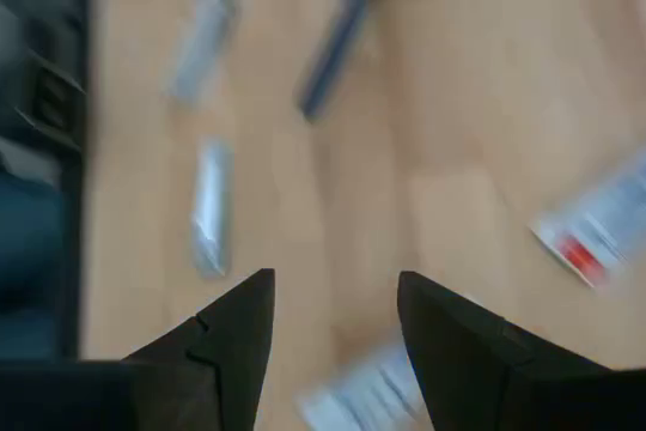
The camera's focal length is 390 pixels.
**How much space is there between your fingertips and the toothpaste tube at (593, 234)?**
The fingertips are 14.4 centimeters from the toothpaste tube at (593, 234).

